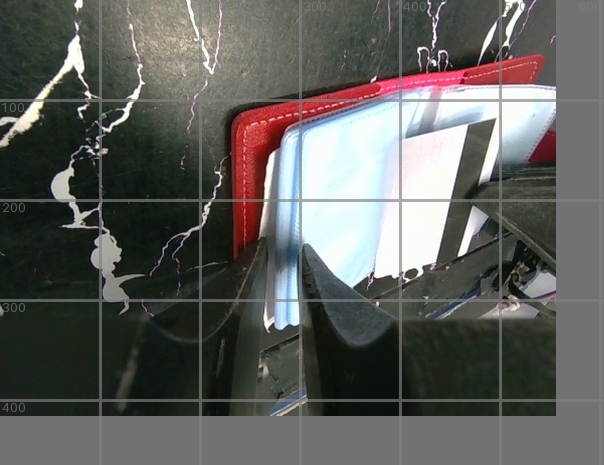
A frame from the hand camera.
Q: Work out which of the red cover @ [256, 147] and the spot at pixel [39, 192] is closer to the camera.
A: The spot at pixel [39, 192]
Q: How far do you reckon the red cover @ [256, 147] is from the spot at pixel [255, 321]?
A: 5.2 centimeters
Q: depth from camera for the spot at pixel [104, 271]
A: 11.9 centimeters
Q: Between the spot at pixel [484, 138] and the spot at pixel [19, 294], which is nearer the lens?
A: The spot at pixel [19, 294]
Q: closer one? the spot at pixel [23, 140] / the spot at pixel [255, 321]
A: The spot at pixel [23, 140]
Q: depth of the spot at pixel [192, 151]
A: 11.3 centimeters
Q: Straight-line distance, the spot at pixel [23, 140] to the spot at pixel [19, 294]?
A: 4.6 centimeters
